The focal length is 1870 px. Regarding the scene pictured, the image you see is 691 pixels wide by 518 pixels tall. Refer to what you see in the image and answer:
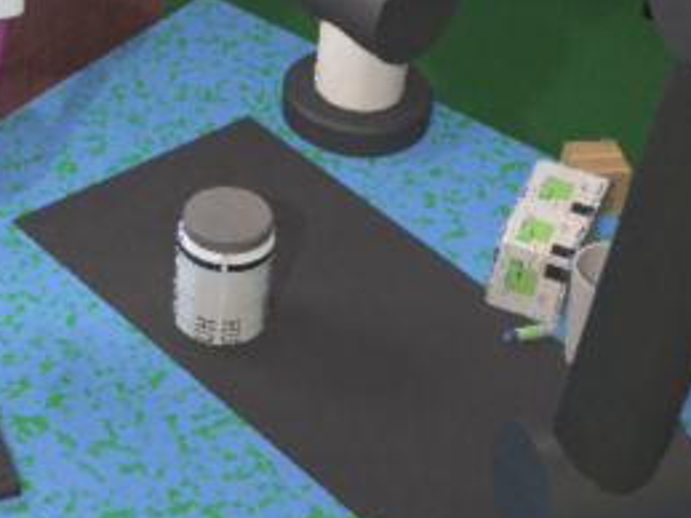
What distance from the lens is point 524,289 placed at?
1.549 meters

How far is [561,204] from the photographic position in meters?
1.574

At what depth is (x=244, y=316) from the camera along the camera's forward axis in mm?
1477

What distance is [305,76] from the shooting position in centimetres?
174.6

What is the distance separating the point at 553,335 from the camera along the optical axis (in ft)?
5.069

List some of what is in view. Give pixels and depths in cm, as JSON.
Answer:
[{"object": "jar", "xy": [222, 265], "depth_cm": 143.8}, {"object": "box", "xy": [545, 241], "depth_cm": 153.2}]

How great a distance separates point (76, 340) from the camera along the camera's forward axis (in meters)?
1.488

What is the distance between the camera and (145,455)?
1.399m

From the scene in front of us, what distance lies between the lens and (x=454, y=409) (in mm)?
1469
